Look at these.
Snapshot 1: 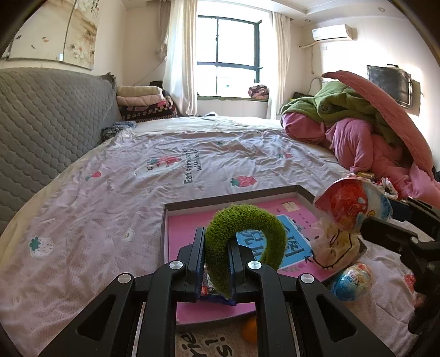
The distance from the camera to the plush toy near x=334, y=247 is 20.3 centimetres.
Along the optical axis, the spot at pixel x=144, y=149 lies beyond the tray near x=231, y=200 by 31.6 centimetres.
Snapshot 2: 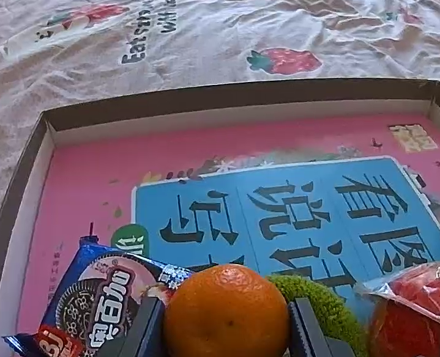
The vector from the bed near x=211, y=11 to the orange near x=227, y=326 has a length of 42.5 centimetres.
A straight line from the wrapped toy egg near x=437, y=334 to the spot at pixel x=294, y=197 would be 12.0 centimetres long.
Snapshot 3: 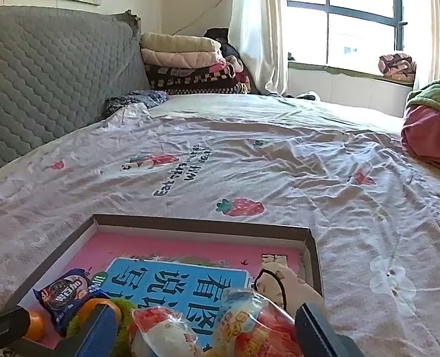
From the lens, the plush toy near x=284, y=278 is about 21.7 centimetres away.
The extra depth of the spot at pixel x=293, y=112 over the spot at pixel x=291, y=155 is 57.9 centimetres.
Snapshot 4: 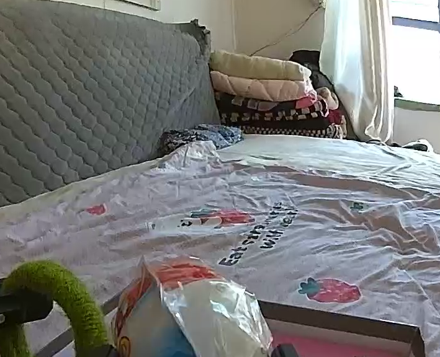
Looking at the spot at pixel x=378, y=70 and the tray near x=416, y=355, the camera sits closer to the tray near x=416, y=355.
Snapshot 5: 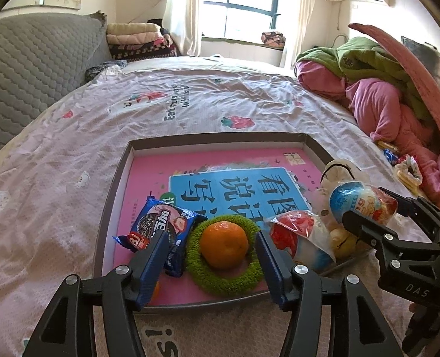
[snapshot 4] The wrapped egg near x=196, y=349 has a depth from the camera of 9.6 centimetres.
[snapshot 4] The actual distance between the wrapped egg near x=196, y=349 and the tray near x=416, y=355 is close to 27.1 centimetres.
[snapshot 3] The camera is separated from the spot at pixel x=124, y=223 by 39.7 centimetres.
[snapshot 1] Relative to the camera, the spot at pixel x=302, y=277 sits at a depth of 6.6 centimetres.
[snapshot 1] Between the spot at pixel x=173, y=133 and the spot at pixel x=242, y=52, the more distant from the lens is the spot at pixel x=242, y=52.
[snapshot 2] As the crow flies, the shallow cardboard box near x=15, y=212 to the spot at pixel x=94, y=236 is 4.6 centimetres.
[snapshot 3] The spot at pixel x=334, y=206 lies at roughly 47.0 centimetres from the camera.
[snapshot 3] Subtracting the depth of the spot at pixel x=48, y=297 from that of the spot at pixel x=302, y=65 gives 238.3 centimetres.
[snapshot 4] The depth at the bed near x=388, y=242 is 55.8 centimetres.
